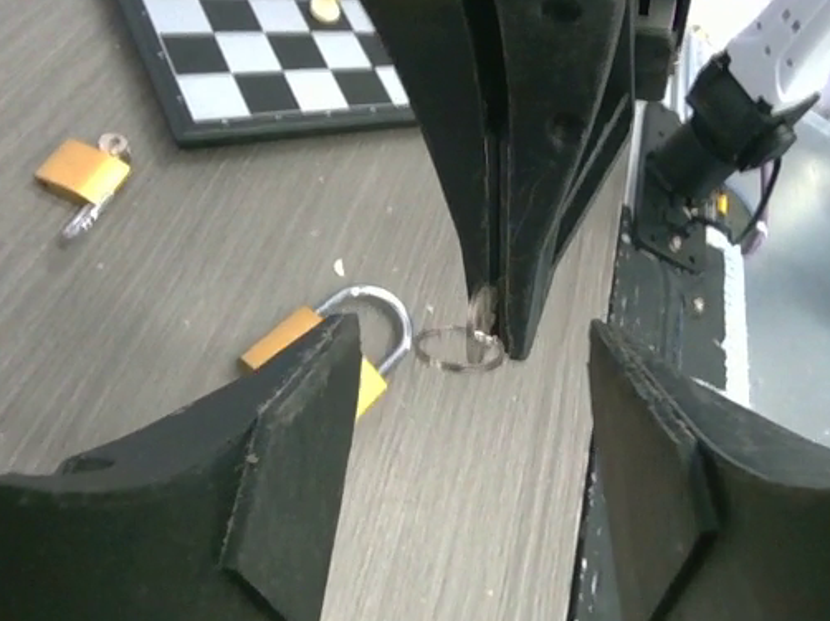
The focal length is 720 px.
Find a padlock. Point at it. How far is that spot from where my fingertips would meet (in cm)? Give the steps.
Where the fingertips would meet: pixel (469, 332), depth ≈ 14.9 cm
Padlock: pixel (83, 172), depth ≈ 38.5 cm
Forward = object depth − fingertip depth = 38.5 − 14.9 = 23.6 cm
Right of the fingertips ≈ -21.4 cm
Down from the fingertips ≈ -5.7 cm
Distance = √(forward² + right² + down²) = √(23.6² + (-21.4)² + (-5.7)²) = 32.4 cm
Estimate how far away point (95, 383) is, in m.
0.34
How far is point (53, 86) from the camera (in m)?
0.42
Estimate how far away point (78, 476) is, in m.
0.07
